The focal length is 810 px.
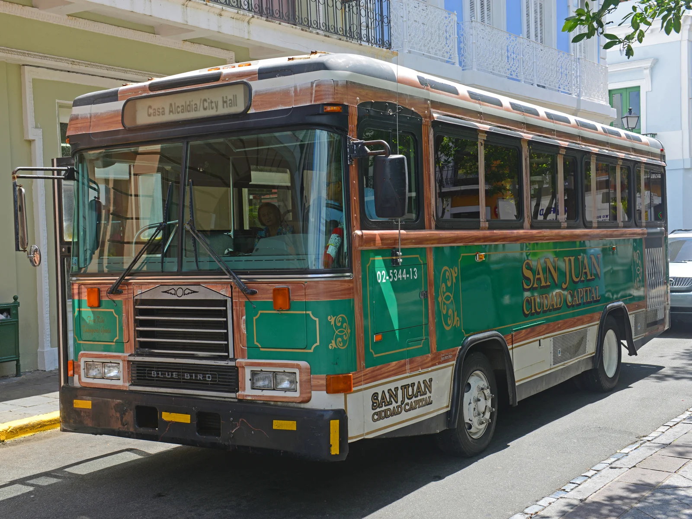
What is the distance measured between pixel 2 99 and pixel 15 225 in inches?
213

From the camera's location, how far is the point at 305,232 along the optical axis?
5.21m

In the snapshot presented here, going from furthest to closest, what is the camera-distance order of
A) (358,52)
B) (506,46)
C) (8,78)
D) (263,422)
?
(506,46) > (358,52) > (8,78) > (263,422)

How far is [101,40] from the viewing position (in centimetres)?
1163

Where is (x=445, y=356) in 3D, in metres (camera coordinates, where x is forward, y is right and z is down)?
(6.20, 0.76, 0.74)

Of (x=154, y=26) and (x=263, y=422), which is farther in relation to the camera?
(x=154, y=26)

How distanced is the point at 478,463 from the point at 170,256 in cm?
295

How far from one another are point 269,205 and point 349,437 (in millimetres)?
1594

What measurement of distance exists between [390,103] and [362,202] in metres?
0.83

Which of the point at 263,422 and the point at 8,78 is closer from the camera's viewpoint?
the point at 263,422

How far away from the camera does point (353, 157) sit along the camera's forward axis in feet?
17.2

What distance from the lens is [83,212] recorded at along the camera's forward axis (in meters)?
6.11

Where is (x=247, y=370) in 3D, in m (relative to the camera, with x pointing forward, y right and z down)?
(5.34, -0.65, 0.73)

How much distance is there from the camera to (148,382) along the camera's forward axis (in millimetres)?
5711

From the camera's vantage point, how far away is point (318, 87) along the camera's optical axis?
522 cm

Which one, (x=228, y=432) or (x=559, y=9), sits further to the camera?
(x=559, y=9)

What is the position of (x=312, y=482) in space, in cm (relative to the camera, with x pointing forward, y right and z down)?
(604, -25, 165)

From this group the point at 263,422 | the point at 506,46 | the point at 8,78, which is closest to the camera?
the point at 263,422

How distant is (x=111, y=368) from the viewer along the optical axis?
591 centimetres

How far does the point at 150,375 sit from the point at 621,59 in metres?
31.0

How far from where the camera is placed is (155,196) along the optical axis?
5.80 meters

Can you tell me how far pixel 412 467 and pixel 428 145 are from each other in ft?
8.31

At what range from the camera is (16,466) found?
22.7 ft
